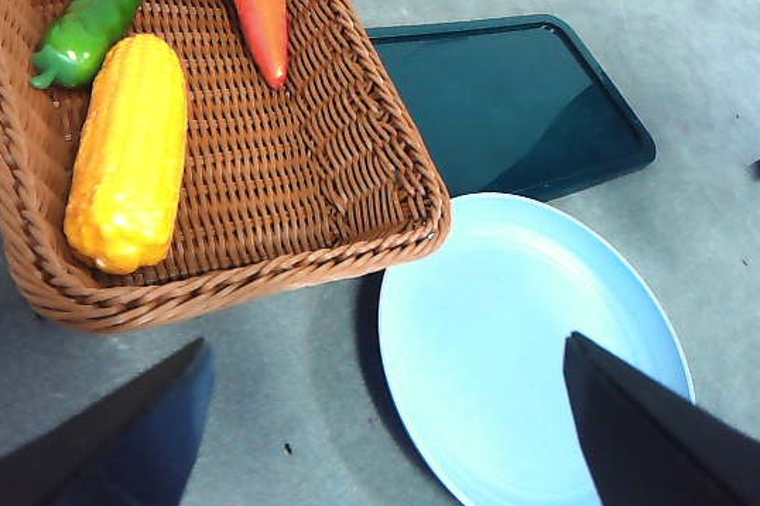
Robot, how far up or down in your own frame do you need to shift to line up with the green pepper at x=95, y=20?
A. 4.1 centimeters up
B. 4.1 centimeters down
A

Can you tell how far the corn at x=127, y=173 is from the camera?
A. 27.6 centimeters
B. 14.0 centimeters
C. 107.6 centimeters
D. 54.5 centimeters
A

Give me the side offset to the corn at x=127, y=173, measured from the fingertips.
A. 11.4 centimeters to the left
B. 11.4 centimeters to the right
A

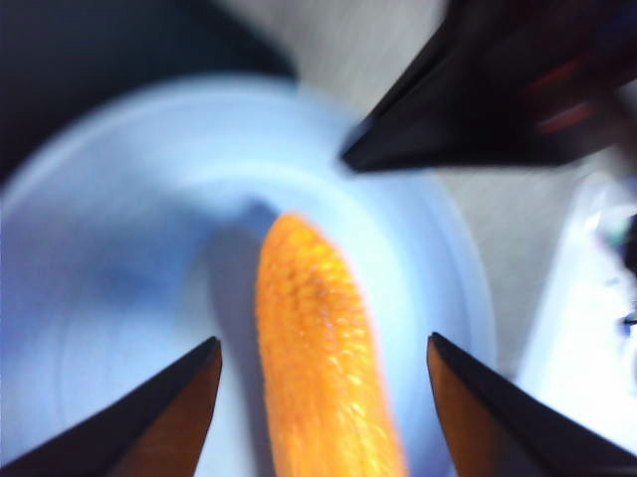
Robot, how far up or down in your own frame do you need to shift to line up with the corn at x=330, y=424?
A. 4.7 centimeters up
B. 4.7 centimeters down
B

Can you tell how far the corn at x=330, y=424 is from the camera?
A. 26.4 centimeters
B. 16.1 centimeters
B

